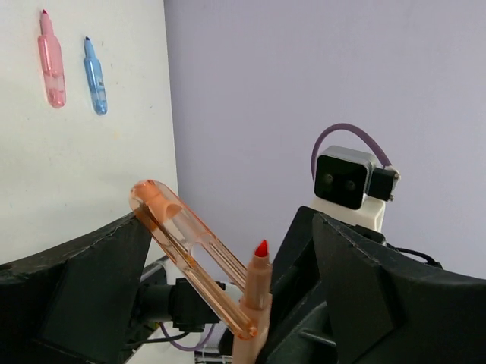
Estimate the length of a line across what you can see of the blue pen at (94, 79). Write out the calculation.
True size ≈ 11.4 cm
Edges: (86, 37), (102, 113)
Size in pixels = √((102 - 86)² + (113 - 37)²) = 78 px
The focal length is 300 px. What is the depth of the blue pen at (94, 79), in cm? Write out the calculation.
Distance from the camera = focal length × true size / size in pixels = 300 × 11.4 / 78 = 43.8 cm
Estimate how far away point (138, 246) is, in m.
0.133
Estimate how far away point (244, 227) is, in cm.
79.2
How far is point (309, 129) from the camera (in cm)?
76.1
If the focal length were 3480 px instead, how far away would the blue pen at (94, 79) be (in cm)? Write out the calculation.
Distance from the camera = focal length × true size / size in pixels = 3480 × 11.4 / 78 = 508.6 cm
